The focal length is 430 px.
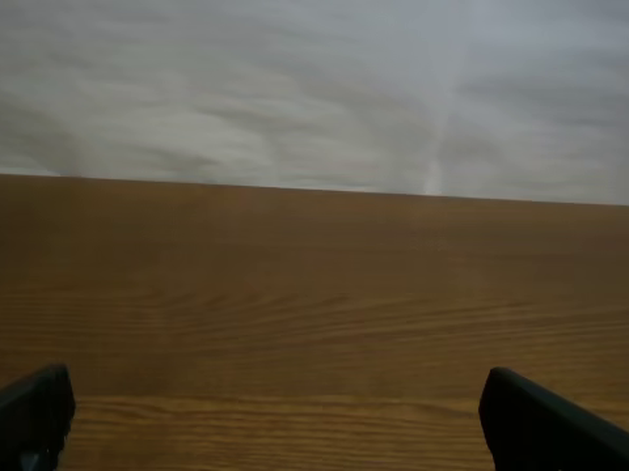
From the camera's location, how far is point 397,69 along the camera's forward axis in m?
0.59

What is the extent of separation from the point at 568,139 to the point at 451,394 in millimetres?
504

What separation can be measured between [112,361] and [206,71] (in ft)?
1.31

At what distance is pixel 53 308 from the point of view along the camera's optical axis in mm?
359

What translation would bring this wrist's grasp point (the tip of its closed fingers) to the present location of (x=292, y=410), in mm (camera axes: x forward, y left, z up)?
(207, 6, -89)

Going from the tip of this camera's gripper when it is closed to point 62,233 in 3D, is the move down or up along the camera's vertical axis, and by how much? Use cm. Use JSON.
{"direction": "up", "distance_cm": 3.8}

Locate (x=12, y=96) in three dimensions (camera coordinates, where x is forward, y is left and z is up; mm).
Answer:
(534, 410, 190)

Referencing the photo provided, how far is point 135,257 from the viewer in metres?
0.44

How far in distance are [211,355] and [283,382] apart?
0.06 meters

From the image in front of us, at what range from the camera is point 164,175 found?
0.62 metres

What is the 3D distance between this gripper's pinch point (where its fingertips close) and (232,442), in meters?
0.21

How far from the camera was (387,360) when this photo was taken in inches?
14.14

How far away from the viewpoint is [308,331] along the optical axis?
37.8cm

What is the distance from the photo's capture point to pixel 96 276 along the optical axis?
15.95 inches

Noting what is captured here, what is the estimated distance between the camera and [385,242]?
53.8 centimetres

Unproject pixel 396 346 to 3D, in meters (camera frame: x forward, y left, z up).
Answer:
(0.375, -0.070, -0.096)

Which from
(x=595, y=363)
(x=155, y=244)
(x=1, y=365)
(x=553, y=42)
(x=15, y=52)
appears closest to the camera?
(x=1, y=365)

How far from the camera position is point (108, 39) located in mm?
520

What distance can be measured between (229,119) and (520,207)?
46.1cm

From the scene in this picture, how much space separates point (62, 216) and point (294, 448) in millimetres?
410

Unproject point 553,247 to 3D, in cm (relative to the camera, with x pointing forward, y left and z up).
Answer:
(57.5, -30.4, -1.6)

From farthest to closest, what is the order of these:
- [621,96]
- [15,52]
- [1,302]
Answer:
[621,96], [15,52], [1,302]

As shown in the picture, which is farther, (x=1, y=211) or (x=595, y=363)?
(x=1, y=211)

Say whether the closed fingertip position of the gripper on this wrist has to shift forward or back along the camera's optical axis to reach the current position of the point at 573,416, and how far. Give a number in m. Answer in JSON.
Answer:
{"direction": "back", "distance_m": 0.021}

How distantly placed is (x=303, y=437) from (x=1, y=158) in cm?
59.0

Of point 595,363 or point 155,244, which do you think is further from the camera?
point 155,244

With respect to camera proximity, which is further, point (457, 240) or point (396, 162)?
point (396, 162)
